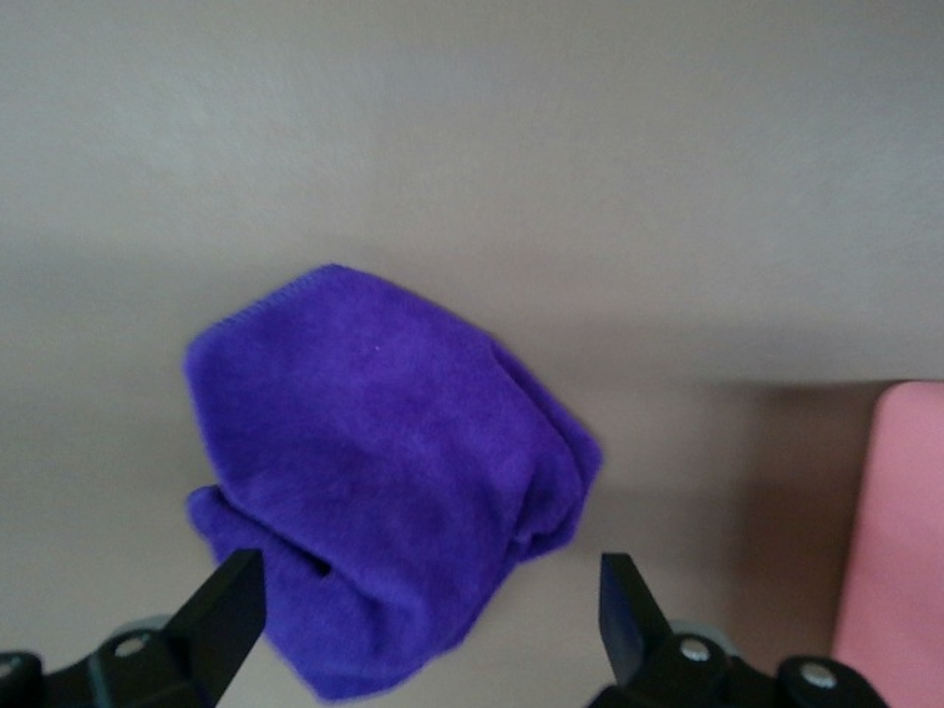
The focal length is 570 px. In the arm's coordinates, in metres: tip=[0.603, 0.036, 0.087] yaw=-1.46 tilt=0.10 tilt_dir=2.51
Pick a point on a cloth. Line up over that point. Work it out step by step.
Cloth: at (391, 456)
Spot straight below the gripper: (459, 469)
Gap right in the picture: about -0.028 m
Gap up in the picture: about 0.004 m
Picture right, in the arm's axes = (cos(yaw), sin(yaw)) = (cos(-1.46), sin(-1.46)) = (0.111, -0.994)
Picture up, in the arm's axes = (-sin(yaw), cos(yaw)) = (0.994, 0.111)
Move = gap right * picture right + gap up * picture up = -0.028 * (0.111, -0.994) + 0.004 * (0.994, 0.111) = (0.001, 0.028) m
Target = tip + move = (0.603, 0.036) + (0.001, 0.028) = (0.604, 0.064) m
Length of the move = sqrt(0.001^2 + 0.028^2) = 0.028 m
Already lined up (within 0.02 m)? 0.028 >= 0.02, so no
